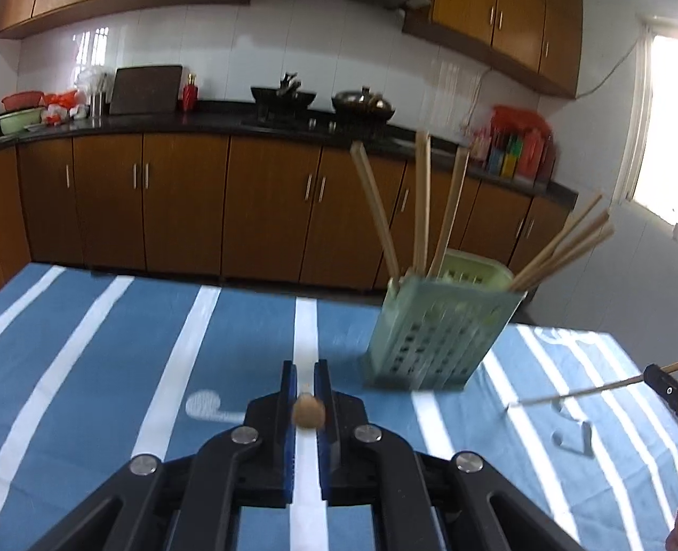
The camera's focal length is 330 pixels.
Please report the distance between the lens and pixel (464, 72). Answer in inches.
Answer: Around 65 inches.
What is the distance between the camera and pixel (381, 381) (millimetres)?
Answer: Close to 326 millimetres.
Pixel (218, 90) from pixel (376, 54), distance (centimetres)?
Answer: I'd say 91 centimetres.
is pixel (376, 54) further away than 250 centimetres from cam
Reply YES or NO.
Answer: NO
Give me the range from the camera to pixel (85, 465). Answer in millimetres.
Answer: 166 millimetres.
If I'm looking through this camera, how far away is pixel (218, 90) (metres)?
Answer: Roughly 1.51 metres from the viewpoint.
